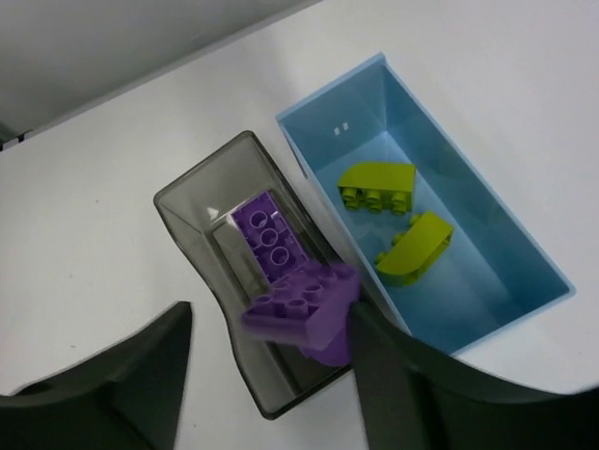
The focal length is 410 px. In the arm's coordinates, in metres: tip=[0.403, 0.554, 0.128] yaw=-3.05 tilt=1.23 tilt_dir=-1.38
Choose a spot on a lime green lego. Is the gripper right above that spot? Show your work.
Lime green lego: at (375, 185)
Where the gripper would land: (279, 318)
Offset right in the image ≈ 0.042 m
Offset up in the image ≈ 0.099 m
Image right, in the arm's axes = (cos(yaw), sin(yaw)) = (cos(-3.05), sin(-3.05)) = (-0.996, -0.091)
Image up, in the arm's axes = (-sin(yaw), cos(yaw)) = (0.091, -0.996)
Move = offset right × image right + offset up × image up = 0.042 × (-0.996, -0.091) + 0.099 × (0.091, -0.996) = (-0.033, -0.102) m
Goal = tip + move = (0.403, 0.554) + (-0.033, -0.102) = (0.370, 0.452) m
Distance to move = √((-0.033)² + (-0.102)²) = 0.107 m
Lined up (within 0.02 m)? 0.107 ≥ 0.02, so no
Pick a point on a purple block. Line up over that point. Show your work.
Purple block: at (271, 239)
Where the gripper would land: (279, 318)
Offset right in the image ≈ -0.030 m
Offset up in the image ≈ 0.074 m
Image right, in the arm's axes = (cos(yaw), sin(yaw)) = (cos(-3.05), sin(-3.05)) = (-0.996, -0.091)
Image up, in the arm's axes = (-sin(yaw), cos(yaw)) = (0.091, -0.996)
Move = offset right × image right + offset up × image up = -0.030 × (-0.996, -0.091) + 0.074 × (0.091, -0.996) = (0.037, -0.071) m
Goal = tip + move = (0.403, 0.554) + (0.037, -0.071) = (0.440, 0.483) m
Distance to move = √(0.037² + (-0.071)²) = 0.080 m
Lined up to begin with (within 0.02 m)? 0.080 ≥ 0.02, so no
